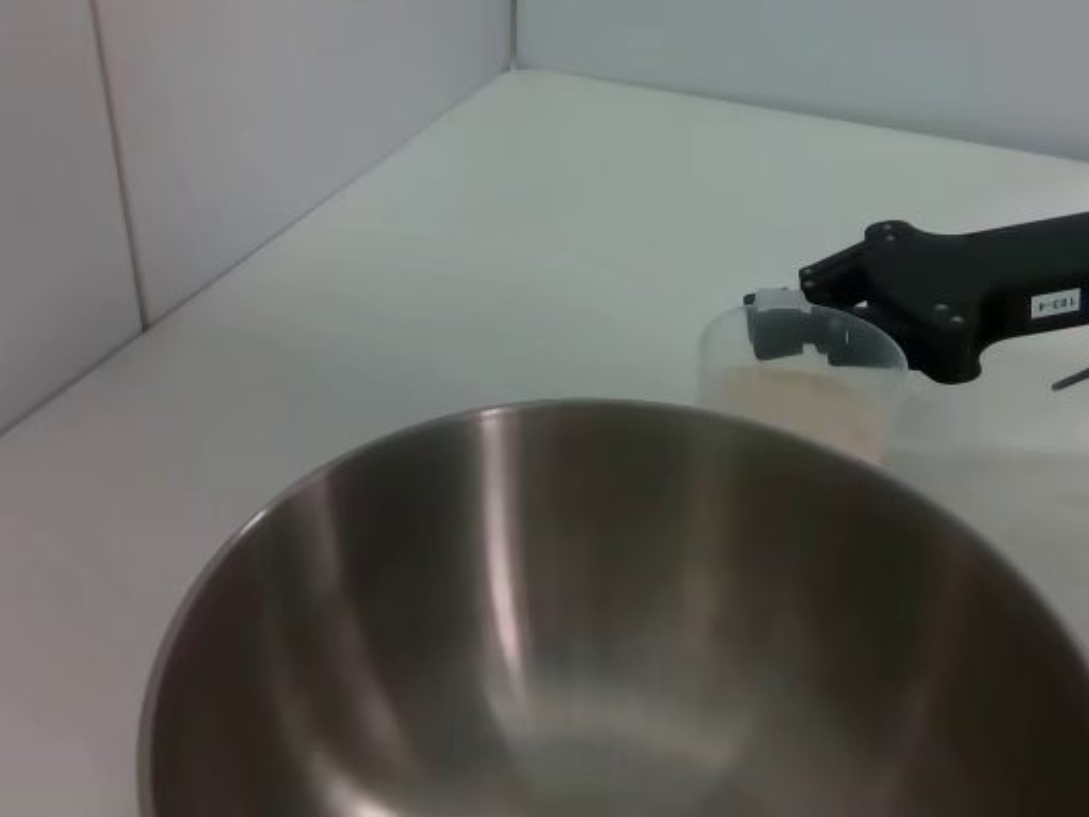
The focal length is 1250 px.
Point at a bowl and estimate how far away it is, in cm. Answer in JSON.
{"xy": [554, 610], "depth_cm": 39.5}
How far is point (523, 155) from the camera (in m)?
0.759
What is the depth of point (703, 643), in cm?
39.1
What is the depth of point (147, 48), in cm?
53.1
